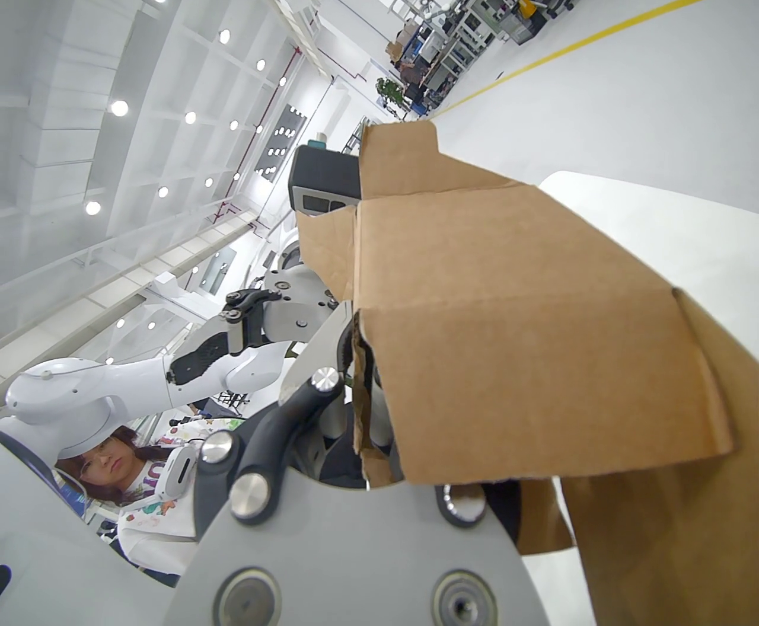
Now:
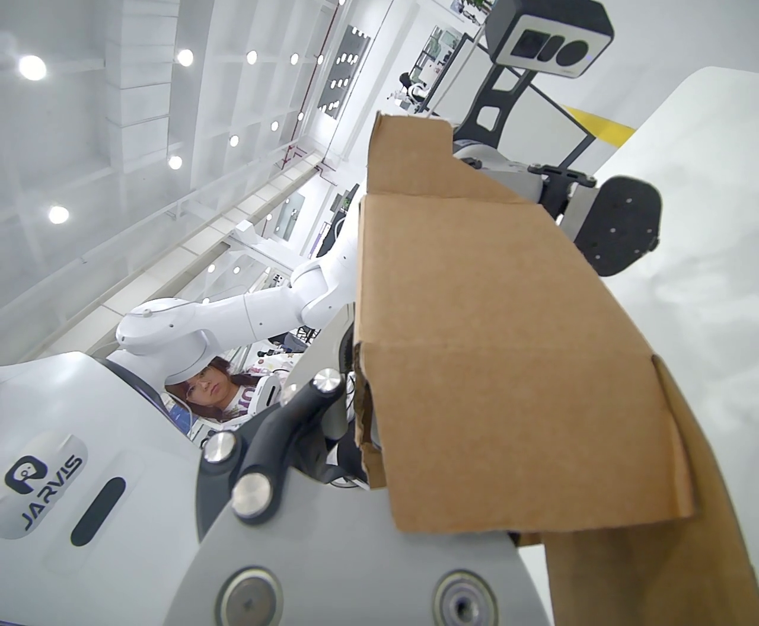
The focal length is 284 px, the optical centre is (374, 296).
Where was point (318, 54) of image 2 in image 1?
[257, 124]
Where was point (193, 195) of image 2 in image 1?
[109, 242]
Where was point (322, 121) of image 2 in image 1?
[258, 183]
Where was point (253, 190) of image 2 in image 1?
[179, 242]
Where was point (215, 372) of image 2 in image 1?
[118, 444]
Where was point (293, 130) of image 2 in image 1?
[228, 188]
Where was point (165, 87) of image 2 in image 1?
[92, 133]
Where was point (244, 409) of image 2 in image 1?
[150, 488]
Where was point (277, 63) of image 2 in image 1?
[216, 126]
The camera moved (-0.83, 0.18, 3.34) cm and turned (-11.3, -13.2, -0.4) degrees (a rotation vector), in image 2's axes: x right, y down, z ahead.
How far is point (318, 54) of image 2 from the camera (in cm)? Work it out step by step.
Same point in image 1: (257, 124)
Lens distortion: too large to triangulate
Depth ≈ 564.6 cm
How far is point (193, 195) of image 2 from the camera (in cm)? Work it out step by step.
Same point in image 1: (109, 242)
Lens distortion: too large to triangulate
Depth ≈ 468.2 cm
